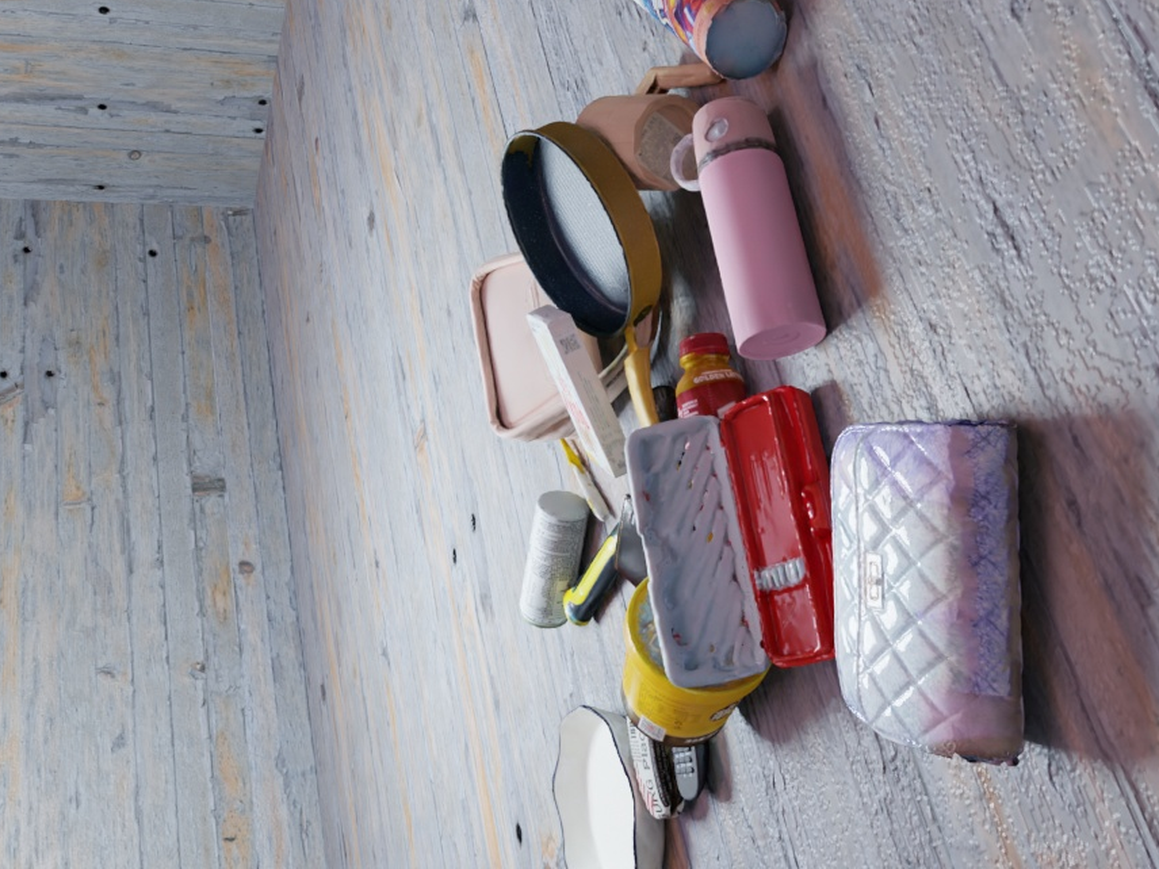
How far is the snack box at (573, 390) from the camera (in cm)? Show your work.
Opposite edges: (547, 305), (623, 476)
True size across the view ~ 17.1 cm
Apparent size = sqrt((623 - 547)**2 + (476 - 305)**2) = 187 px
Focal length ~ 1240 px
Distance = focal length * true size / apparent size = 1240 * 17.1 / 187 = 113.4 cm
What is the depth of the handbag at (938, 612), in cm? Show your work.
Opposite edges: (923, 422), (931, 754)
True size across the view ~ 19.9 cm
Apparent size = sqrt((931 - 923)**2 + (754 - 422)**2) = 332 px
Distance = focal length * true size / apparent size = 1240 * 19.9 / 332 = 74.3 cm
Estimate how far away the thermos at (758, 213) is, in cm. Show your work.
Opposite edges: (705, 104), (791, 354)
True size across the view ~ 20.0 cm
Apparent size = sqrt((791 - 705)**2 + (354 - 104)**2) = 264 px
Distance = focal length * true size / apparent size = 1240 * 20.0 / 264 = 93.9 cm
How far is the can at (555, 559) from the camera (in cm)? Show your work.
Opposite edges: (566, 490), (539, 627)
True size across the view ~ 15.1 cm
Apparent size = sqrt((566 - 539)**2 + (627 - 490)**2) = 140 px
Distance = focal length * true size / apparent size = 1240 * 15.1 / 140 = 133.7 cm
